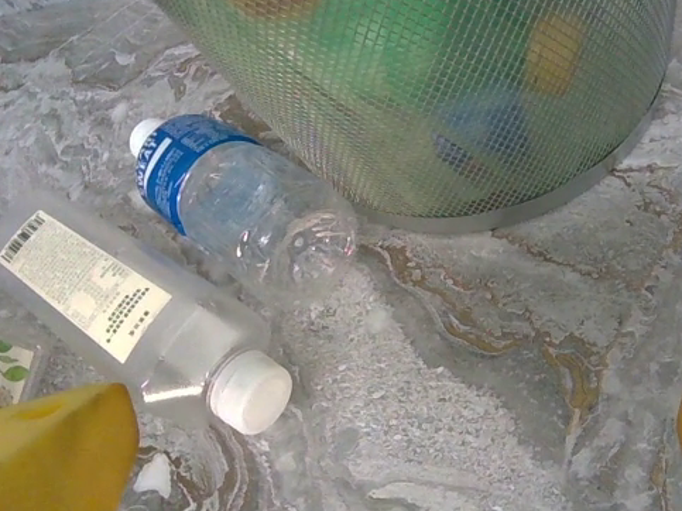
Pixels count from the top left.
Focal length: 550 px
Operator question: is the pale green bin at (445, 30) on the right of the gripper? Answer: Yes
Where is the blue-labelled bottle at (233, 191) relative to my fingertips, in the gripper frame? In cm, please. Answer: 8.0 cm to the left; 3.5 cm down; 16.6 cm forward
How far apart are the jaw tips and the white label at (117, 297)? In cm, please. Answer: Approximately 19.9 cm
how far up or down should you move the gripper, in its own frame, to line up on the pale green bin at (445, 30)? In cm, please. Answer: 4.7 cm up
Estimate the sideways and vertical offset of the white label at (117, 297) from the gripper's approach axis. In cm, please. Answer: 12.8 cm to the left; 7.2 cm down
